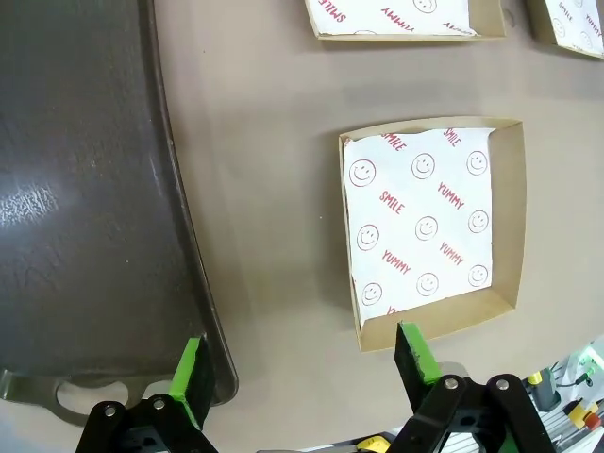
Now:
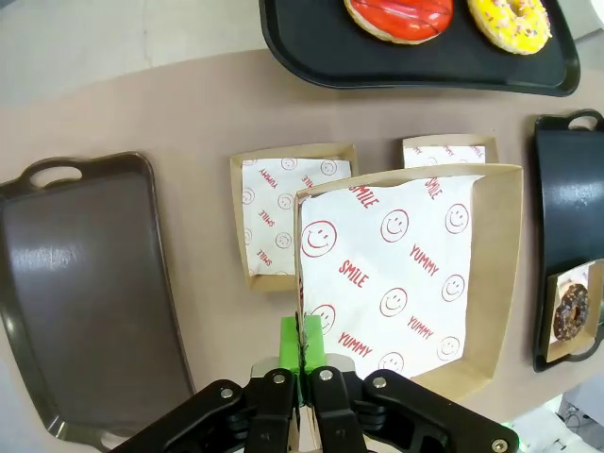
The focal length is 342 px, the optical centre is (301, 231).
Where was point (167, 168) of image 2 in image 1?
out of view
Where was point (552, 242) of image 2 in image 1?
out of view
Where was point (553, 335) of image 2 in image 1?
out of view
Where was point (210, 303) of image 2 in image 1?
[234, 92]
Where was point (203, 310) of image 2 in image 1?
[219, 109]
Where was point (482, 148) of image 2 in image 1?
out of view
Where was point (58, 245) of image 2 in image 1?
out of view
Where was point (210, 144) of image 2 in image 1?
out of view
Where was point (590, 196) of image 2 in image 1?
out of view
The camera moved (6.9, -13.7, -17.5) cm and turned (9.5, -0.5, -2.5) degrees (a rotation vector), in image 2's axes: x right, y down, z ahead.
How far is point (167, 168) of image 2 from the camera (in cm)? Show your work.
Match in image 1: out of view, so can't triangulate
Depth by eye: about 36.0 cm
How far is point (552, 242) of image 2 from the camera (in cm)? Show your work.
Match in image 1: out of view, so can't triangulate
Depth by eye: about 40.9 cm
